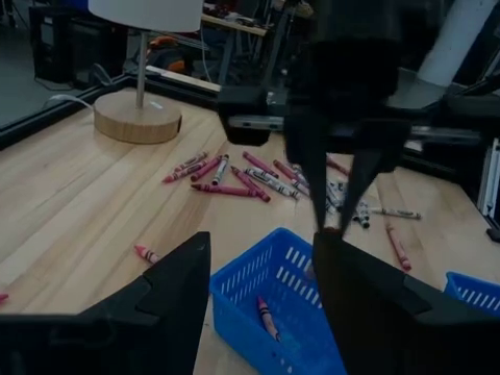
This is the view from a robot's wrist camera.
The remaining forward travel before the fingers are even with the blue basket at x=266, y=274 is 0.19 metres.
